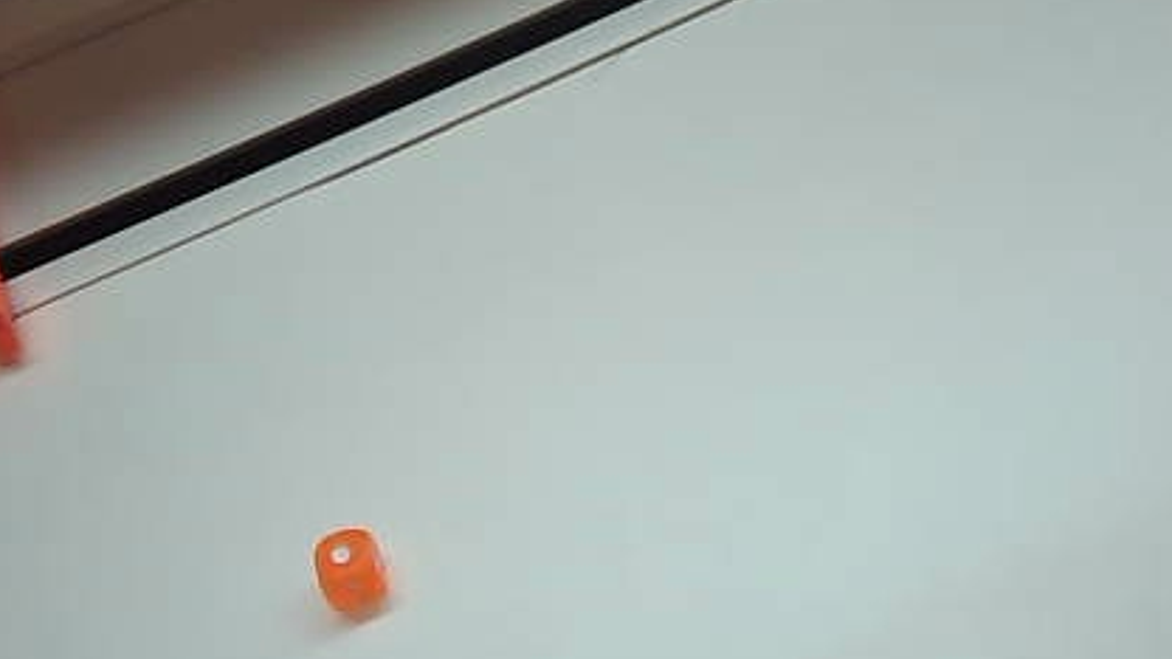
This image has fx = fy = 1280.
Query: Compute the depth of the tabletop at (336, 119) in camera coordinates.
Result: roughly 35.2 centimetres
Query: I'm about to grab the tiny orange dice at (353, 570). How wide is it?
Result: roughly 1.4 centimetres
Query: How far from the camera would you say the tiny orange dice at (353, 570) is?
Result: roughly 25.1 centimetres
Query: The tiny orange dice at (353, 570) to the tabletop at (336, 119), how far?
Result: roughly 15.0 centimetres
